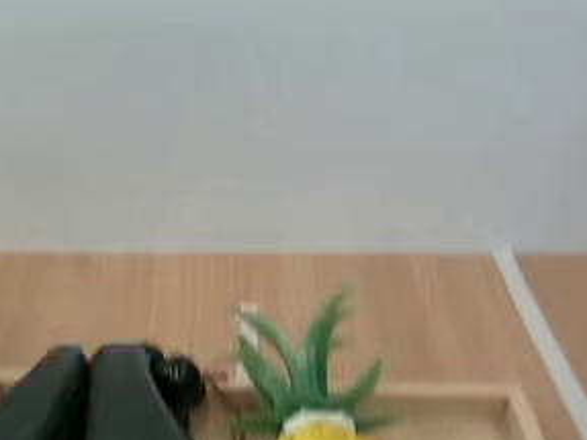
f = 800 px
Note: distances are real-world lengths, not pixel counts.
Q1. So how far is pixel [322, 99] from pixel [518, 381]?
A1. 18.9 centimetres

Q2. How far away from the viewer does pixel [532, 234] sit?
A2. 53.6 centimetres

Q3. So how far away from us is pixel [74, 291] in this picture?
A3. 49.0 centimetres

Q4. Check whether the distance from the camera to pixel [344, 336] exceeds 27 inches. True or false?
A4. false

